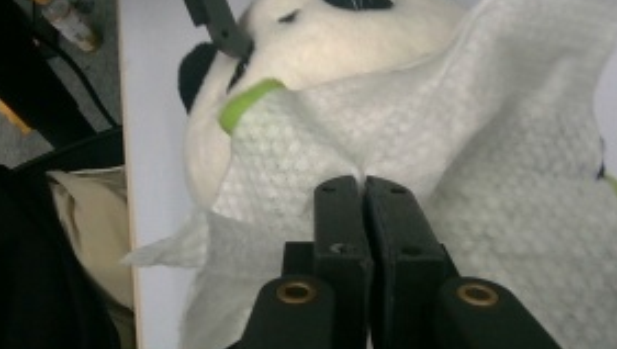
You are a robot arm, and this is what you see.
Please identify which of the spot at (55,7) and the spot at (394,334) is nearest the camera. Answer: the spot at (394,334)
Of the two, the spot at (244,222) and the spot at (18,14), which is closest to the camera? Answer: the spot at (244,222)
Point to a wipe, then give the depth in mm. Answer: (462,137), 113mm
